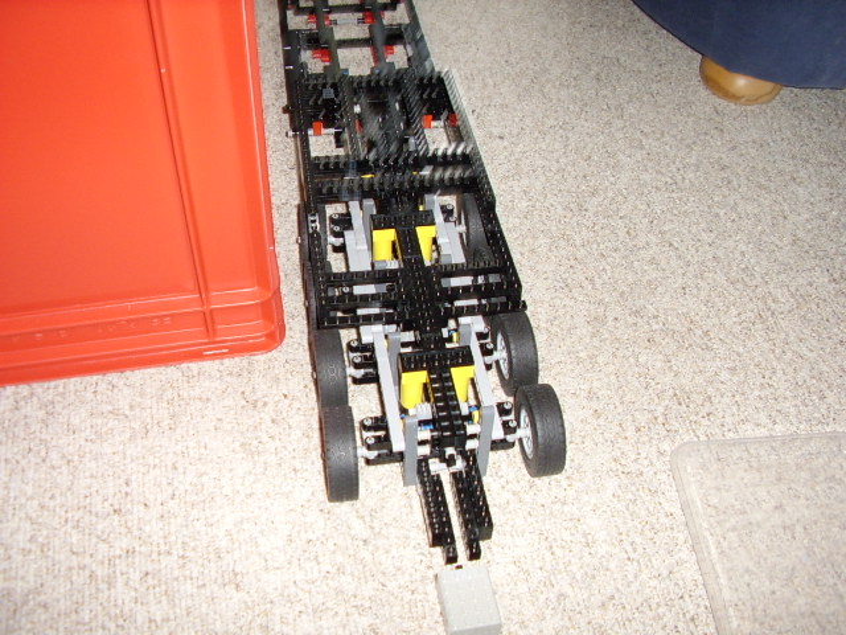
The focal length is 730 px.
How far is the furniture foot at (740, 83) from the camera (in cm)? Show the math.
Opposite edges: (699, 67), (776, 96)
Real size ≈ 10.3 cm
Size in pixels = √((776 − 699)² + (96 − 67)²) = 82 px
Distance from the camera = focal length × real size / size in pixels = 730 × 10.3 / 82 = 91.7 cm
